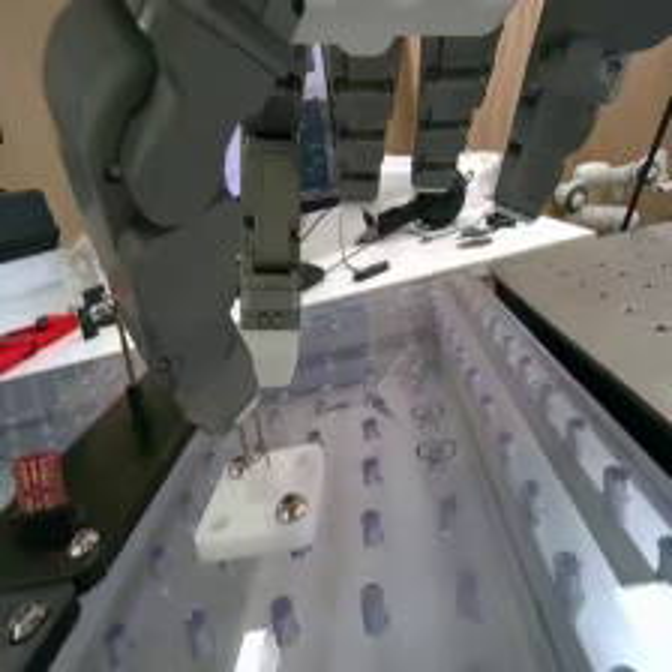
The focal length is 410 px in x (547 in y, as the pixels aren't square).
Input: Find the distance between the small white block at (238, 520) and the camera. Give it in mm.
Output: 134 mm.
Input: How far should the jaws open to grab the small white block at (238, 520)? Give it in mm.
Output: 40 mm.
